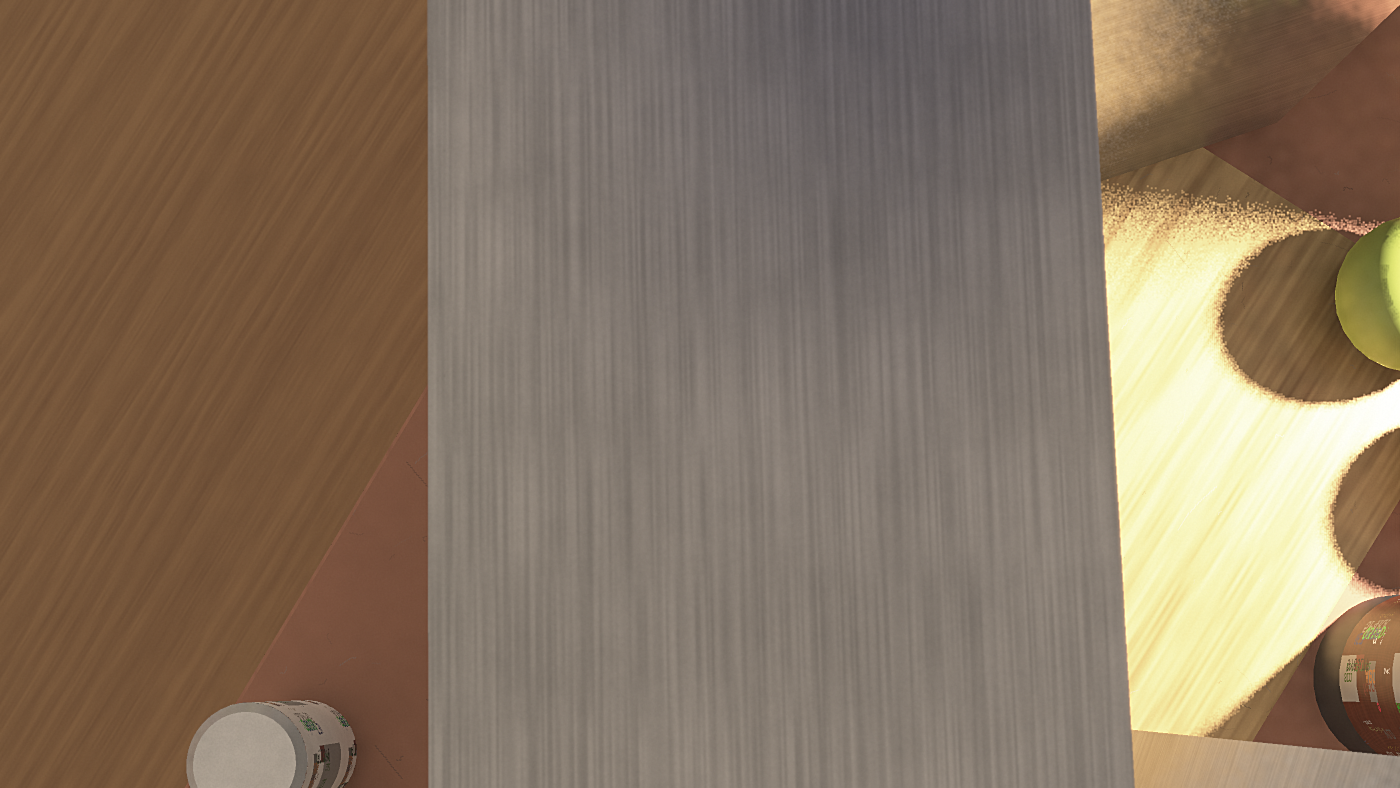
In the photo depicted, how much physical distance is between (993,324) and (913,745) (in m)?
0.102

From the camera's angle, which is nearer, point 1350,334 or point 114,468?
point 1350,334

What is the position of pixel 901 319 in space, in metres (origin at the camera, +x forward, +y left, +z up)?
(0.457, -0.049, 0.018)

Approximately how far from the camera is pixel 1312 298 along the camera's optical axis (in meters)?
1.001

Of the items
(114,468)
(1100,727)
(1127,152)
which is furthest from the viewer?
(114,468)

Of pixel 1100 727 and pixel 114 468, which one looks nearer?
pixel 1100 727

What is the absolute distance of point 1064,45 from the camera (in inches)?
18.41

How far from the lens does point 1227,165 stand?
3.318 feet

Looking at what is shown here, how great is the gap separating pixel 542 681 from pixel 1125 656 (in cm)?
13.7

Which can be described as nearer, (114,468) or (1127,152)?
(1127,152)

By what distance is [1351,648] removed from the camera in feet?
3.028

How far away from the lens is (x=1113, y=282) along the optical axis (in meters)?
1.001

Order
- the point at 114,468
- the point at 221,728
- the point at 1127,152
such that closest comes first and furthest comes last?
1. the point at 221,728
2. the point at 1127,152
3. the point at 114,468

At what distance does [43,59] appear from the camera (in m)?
1.678

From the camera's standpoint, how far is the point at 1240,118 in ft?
3.174

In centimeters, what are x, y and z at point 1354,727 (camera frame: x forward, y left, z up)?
(92.7, -32.0, -16.3)

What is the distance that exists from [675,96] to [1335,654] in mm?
610

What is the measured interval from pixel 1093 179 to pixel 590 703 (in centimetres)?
17.5

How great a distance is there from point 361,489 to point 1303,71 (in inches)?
37.32

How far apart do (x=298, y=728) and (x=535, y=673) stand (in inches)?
16.82

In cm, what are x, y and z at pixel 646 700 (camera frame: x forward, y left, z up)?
(44.3, 1.2, -7.2)

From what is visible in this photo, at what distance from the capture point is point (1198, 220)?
1.007 m

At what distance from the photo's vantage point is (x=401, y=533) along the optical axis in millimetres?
980
